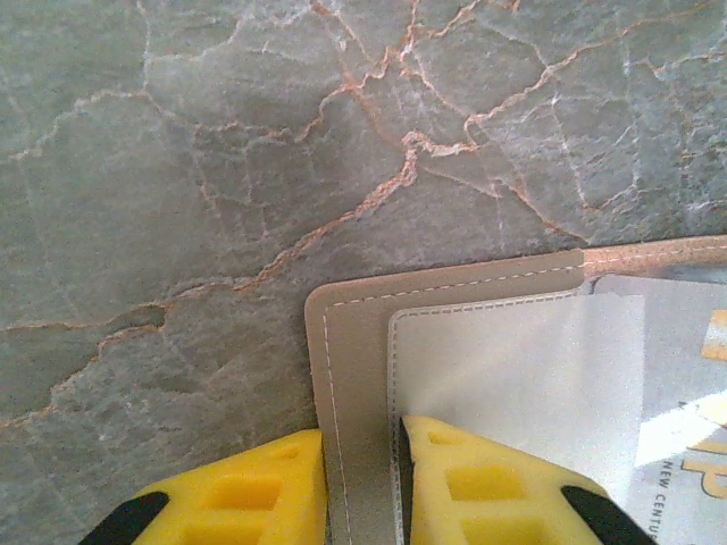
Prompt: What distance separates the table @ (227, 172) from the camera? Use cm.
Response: approx. 7.7 cm

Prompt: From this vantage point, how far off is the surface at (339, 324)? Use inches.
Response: approx. 3.4 in

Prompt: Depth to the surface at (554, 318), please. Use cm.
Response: approx. 9.2 cm

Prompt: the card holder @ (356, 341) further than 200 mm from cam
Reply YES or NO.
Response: NO

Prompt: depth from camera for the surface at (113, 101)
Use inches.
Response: approx. 2.8 in

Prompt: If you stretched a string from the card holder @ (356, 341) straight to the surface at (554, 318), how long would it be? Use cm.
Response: approx. 4.2 cm

